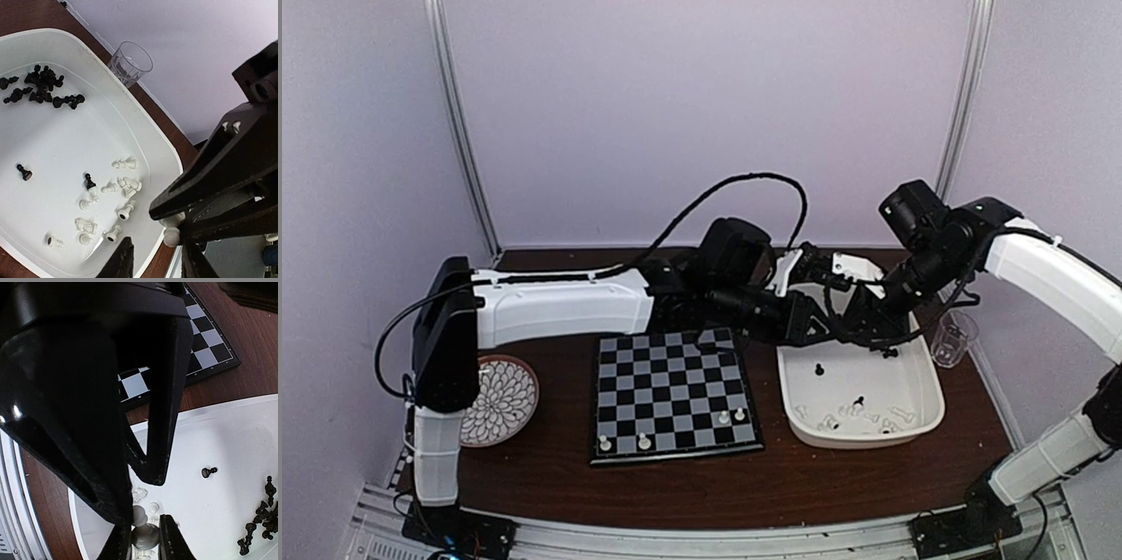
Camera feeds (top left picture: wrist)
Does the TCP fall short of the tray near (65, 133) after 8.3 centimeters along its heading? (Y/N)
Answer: Y
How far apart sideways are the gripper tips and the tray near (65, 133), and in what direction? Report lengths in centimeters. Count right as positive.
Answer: -15.0
